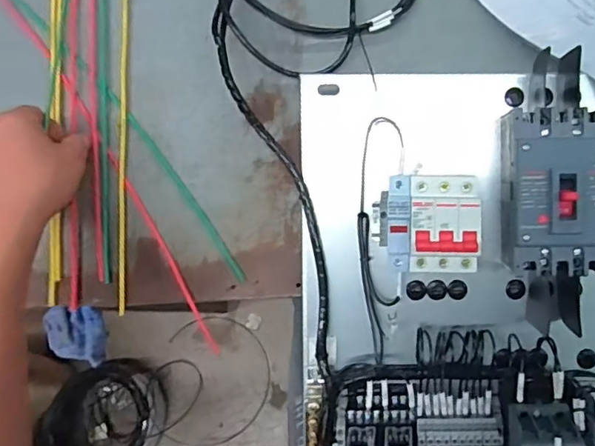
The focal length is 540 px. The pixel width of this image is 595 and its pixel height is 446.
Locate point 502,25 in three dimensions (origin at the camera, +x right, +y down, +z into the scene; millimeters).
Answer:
(202, -196, 496)

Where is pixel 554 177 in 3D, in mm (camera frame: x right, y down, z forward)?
(191, -33, 373)

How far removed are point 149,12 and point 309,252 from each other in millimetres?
311

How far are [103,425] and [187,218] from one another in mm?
761

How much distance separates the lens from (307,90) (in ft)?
1.554

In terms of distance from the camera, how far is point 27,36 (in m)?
0.614

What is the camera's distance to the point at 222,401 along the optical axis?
1.129 metres

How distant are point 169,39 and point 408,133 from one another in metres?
0.281

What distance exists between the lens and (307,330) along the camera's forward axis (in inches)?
19.21

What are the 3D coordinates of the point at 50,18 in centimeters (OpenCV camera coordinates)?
(-24.8, -21.3, 60.6)

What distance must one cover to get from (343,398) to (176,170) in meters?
0.263

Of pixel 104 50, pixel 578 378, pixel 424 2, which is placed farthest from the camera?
pixel 104 50

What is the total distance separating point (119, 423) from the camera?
1.151m

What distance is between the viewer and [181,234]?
53.3cm

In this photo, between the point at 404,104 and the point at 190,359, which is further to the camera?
the point at 190,359

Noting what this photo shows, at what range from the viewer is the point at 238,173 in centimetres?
53.4

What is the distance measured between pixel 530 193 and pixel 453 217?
62mm

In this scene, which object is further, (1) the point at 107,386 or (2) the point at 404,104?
(1) the point at 107,386

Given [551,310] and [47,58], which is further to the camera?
[47,58]

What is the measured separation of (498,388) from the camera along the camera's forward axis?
458 millimetres

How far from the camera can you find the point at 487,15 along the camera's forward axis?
1.656 ft

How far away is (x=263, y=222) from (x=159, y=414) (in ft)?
2.401

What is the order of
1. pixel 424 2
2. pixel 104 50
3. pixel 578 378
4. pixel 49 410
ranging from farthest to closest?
pixel 49 410 > pixel 104 50 > pixel 424 2 > pixel 578 378
